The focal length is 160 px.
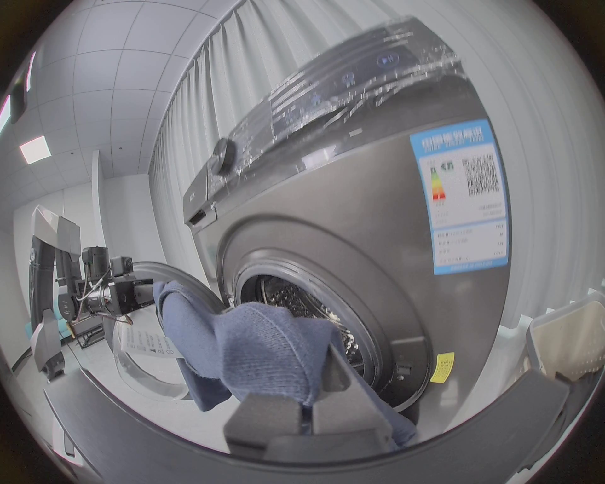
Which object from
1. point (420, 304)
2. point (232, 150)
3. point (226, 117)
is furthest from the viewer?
point (226, 117)

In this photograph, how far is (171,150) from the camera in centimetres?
163.9

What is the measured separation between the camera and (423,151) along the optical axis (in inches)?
3.73

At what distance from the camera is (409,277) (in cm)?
12.7

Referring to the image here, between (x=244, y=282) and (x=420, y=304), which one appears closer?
(x=420, y=304)

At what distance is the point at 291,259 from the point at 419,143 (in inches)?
7.43

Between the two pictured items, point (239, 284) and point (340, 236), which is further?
point (239, 284)

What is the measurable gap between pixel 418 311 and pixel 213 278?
44.6 cm

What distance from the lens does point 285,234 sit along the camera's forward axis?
0.208 metres

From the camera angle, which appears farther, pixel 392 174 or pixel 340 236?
pixel 340 236

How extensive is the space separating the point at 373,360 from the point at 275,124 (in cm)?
31.2

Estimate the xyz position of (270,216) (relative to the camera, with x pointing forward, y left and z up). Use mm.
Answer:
(209, 43, 32)

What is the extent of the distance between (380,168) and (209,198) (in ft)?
0.916

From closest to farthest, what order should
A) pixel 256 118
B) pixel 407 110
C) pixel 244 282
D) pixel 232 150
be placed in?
pixel 407 110 → pixel 256 118 → pixel 232 150 → pixel 244 282

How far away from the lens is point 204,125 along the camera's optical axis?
1.082m

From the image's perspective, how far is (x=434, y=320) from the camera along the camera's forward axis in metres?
0.120

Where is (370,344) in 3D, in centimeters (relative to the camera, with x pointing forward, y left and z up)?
(17.3, -8.2, -12.8)

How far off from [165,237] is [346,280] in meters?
3.482

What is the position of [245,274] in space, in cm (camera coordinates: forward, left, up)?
(28.8, 10.7, -6.1)

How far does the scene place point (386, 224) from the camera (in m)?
0.128

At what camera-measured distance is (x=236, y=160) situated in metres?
0.205

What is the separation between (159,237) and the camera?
280.0cm

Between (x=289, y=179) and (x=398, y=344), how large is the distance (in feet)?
0.738
